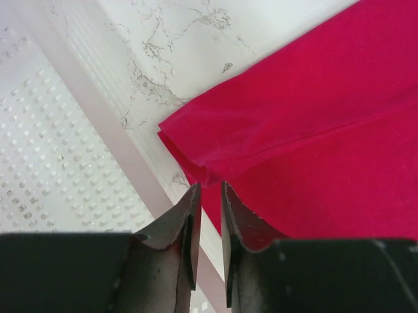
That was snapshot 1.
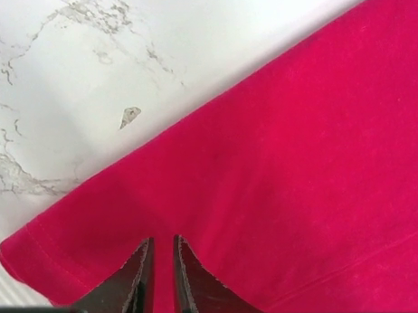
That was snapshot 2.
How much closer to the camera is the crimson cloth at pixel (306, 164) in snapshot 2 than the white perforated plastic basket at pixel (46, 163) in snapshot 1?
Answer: 9.6 centimeters
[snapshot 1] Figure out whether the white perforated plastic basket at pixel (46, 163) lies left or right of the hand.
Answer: Left
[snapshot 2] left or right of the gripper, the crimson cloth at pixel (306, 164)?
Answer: Right
